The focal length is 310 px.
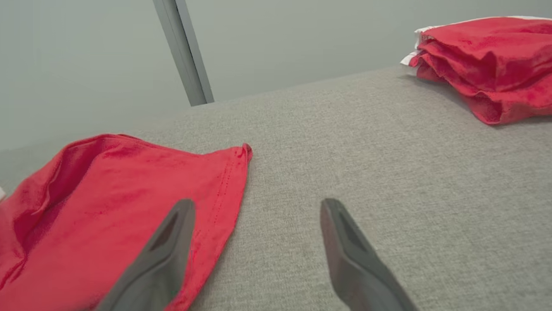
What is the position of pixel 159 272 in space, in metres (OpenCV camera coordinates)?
(-0.028, 0.028, 0.071)

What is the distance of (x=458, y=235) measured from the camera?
158 millimetres

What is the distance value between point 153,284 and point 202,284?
0.082 metres

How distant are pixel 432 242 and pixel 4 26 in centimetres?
81.5

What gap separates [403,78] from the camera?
344mm

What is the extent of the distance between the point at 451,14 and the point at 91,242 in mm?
691

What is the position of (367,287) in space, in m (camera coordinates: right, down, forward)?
(0.021, 0.030, 0.072)

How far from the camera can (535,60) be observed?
0.226 meters

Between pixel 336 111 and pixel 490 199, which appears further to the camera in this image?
pixel 336 111

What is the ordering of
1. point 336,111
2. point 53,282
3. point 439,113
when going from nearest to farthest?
1. point 53,282
2. point 439,113
3. point 336,111

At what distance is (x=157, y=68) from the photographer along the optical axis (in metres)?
0.660

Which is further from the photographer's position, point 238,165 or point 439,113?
point 439,113

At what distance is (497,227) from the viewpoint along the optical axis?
0.160 m

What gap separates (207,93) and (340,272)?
65.5 cm

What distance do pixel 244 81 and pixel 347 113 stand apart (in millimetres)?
423

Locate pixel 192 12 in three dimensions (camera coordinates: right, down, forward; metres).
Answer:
(-0.157, -0.266, 0.595)

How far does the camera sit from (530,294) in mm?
131

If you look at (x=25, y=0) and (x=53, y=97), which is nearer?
(x=25, y=0)

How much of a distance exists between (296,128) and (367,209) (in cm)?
11.4

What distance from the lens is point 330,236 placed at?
9.1cm

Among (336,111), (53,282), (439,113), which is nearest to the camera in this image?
(53,282)

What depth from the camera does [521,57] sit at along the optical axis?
0.225m

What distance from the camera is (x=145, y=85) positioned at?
676 millimetres
